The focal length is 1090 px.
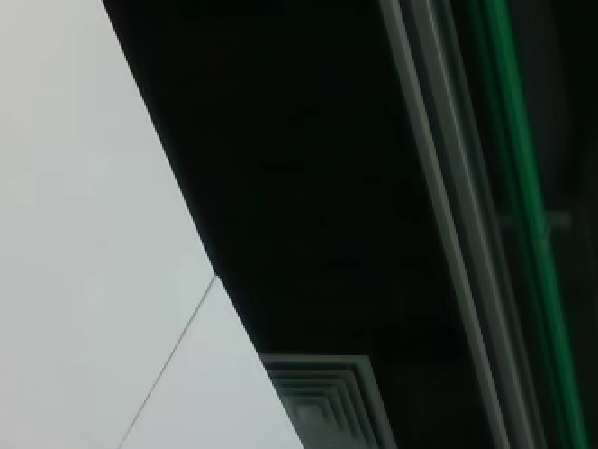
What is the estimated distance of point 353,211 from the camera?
2.801m

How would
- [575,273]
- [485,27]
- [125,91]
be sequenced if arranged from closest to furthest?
[125,91] → [485,27] → [575,273]

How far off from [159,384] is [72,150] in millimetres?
203

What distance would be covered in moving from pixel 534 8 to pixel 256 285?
115.0 cm

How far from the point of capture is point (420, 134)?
2541 mm

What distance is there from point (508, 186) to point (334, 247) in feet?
1.704

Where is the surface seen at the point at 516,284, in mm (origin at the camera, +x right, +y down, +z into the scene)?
(557, 152, 2785)

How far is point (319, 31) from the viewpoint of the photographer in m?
2.475

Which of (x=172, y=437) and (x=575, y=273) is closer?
(x=172, y=437)

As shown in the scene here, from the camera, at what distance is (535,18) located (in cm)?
245.1

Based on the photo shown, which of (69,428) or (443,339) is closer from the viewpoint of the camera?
(69,428)

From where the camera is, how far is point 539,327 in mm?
2843

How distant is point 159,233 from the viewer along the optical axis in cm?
91.0

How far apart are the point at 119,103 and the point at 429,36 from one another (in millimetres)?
1605

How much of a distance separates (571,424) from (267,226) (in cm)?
101.7

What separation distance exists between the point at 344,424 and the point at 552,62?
1433 mm

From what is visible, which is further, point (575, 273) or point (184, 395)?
point (575, 273)

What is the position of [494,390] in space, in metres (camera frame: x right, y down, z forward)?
(0.518, 0.440, 2.866)

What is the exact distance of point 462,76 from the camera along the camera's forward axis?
248.7 centimetres

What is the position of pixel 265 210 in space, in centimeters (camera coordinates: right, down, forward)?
(-8.8, -3.8, 291.7)

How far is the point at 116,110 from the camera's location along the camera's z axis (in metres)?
0.873

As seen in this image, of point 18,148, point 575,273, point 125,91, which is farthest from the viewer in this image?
point 575,273

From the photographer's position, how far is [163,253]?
913 mm
